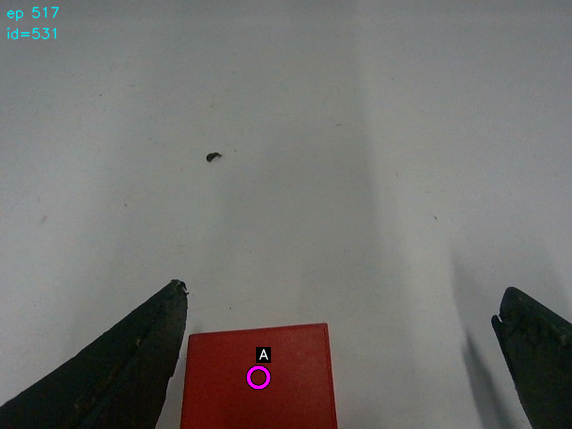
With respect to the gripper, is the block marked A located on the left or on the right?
left
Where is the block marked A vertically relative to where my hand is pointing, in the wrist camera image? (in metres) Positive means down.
0.005
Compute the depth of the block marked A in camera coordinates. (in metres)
0.086
